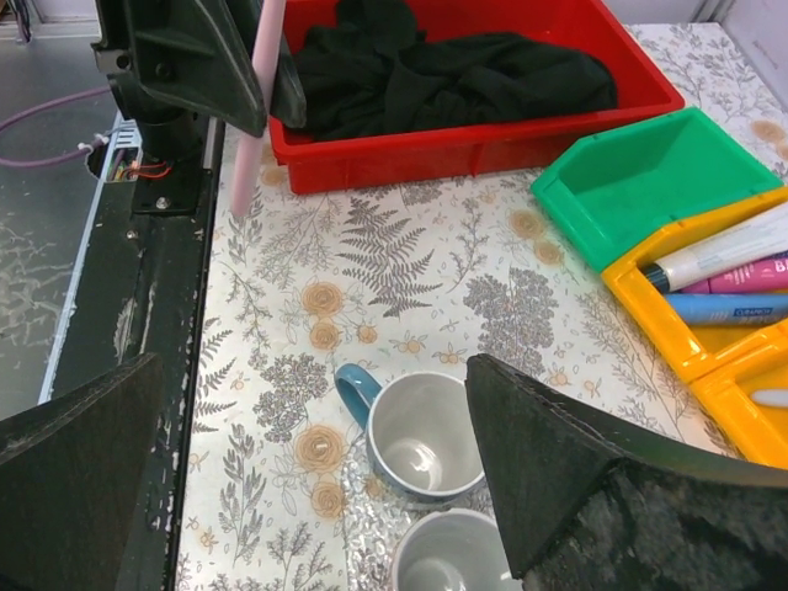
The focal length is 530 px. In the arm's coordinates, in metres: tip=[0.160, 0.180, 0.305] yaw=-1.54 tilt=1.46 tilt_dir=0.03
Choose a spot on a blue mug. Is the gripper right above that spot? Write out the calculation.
Blue mug: at (410, 413)
Going straight down, the gripper lands at: (324, 546)
Gap right in the image ≈ 0.065 m
Gap up in the image ≈ 0.081 m
Image right, in the arm's axes = (cos(yaw), sin(yaw)) = (cos(-1.54), sin(-1.54)) = (0.031, -1.000)
Image up, in the arm's axes = (-sin(yaw), cos(yaw)) = (1.000, 0.031)
Move = gap right × image right + gap up × image up = 0.065 × (0.031, -1.000) + 0.081 × (1.000, 0.031) = (0.083, -0.062) m
Target = tip + move = (0.160, 0.180) + (0.083, -0.062) = (0.243, 0.118) m
Length of the move = √(0.083² + (-0.062)²) = 0.104 m
Lined up (within 0.02 m)? 0.104 ≥ 0.02, so no
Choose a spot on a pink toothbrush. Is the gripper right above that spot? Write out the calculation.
Pink toothbrush: at (270, 25)
Going straight down, the gripper lands at: (324, 546)
Gap right in the image ≈ -0.016 m
Gap up in the image ≈ 0.126 m
Image right, in the arm's axes = (cos(yaw), sin(yaw)) = (cos(-1.54), sin(-1.54)) = (0.031, -1.000)
Image up, in the arm's axes = (-sin(yaw), cos(yaw)) = (1.000, 0.031)
Move = gap right × image right + gap up × image up = -0.016 × (0.031, -1.000) + 0.126 × (1.000, 0.031) = (0.126, 0.020) m
Target = tip + move = (0.160, 0.180) + (0.126, 0.020) = (0.286, 0.200) m
Length of the move = √(0.126² + 0.020²) = 0.128 m
Lined up (within 0.02 m)? 0.128 ≥ 0.02, so no
